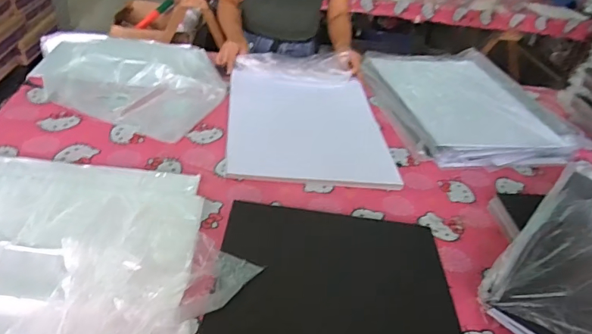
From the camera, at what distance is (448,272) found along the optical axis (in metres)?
0.817

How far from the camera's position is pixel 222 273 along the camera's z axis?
703mm

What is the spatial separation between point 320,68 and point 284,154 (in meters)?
0.482

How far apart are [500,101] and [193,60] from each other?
0.926m

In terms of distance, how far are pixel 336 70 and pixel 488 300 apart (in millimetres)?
891

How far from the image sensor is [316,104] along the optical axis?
1226mm

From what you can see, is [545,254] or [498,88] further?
[498,88]

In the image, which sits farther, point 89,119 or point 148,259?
point 89,119

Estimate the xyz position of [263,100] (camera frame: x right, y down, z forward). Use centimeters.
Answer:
(-8.6, -17.3, 117.4)

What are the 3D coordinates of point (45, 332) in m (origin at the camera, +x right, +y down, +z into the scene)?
(-0.325, 0.214, 0.577)

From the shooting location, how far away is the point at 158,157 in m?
0.970

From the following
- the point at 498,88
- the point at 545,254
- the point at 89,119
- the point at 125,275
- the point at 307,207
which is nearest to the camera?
the point at 125,275

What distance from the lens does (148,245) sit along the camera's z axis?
2.255 ft

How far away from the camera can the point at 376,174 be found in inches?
40.32

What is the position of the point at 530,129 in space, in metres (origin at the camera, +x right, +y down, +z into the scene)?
(0.644, -0.104, 1.253)

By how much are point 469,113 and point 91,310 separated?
111.4 cm

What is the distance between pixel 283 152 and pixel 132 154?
0.331m

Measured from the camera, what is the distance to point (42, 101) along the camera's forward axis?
110.7 centimetres

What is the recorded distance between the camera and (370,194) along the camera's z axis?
0.977 metres

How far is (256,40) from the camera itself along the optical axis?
156.9 centimetres

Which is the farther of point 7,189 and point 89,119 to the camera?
point 89,119

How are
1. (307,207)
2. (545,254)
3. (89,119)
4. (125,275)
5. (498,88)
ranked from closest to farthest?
1. (125,275)
2. (545,254)
3. (307,207)
4. (89,119)
5. (498,88)

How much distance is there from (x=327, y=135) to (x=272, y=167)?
19.6 cm
